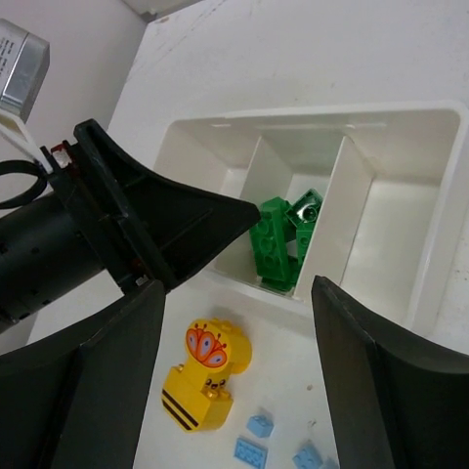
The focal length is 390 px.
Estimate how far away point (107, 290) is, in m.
0.541
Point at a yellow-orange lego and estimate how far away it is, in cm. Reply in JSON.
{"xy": [197, 401], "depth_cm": 34.3}
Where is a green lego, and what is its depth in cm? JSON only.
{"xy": [304, 210], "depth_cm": 32.5}
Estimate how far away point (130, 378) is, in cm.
10.9
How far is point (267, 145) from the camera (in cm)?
34.8
